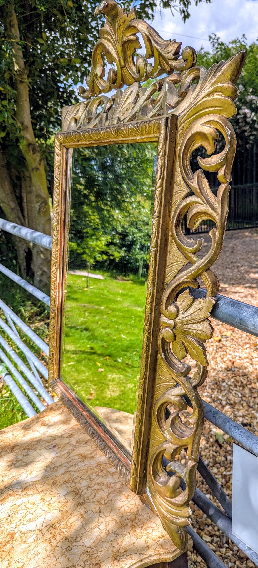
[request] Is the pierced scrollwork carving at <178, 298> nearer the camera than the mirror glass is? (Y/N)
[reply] Y
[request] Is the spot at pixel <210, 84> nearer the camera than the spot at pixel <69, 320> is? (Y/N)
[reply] Y
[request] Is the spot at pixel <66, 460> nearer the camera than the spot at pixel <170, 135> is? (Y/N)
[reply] N
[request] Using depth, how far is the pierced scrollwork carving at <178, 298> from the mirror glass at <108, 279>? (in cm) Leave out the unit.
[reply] 23.3
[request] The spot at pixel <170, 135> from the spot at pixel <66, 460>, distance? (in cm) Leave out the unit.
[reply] 65.3
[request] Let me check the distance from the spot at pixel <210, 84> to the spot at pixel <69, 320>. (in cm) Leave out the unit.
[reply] 60.5
